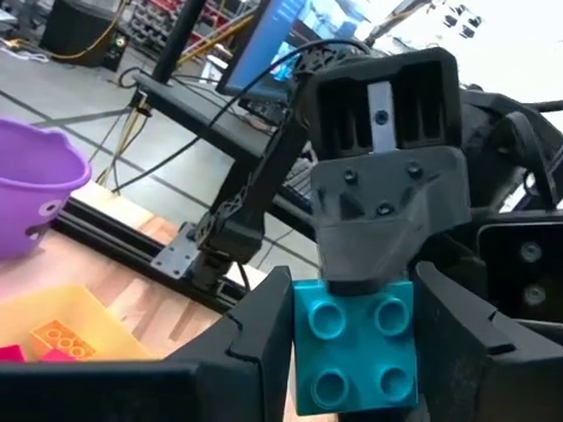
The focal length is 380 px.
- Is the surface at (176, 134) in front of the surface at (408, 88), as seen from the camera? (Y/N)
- N
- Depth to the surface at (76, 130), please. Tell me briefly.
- The surface at (76, 130) is at a depth of 3.02 metres.
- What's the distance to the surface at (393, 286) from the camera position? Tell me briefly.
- The surface at (393, 286) has a depth from the camera of 0.09 metres.
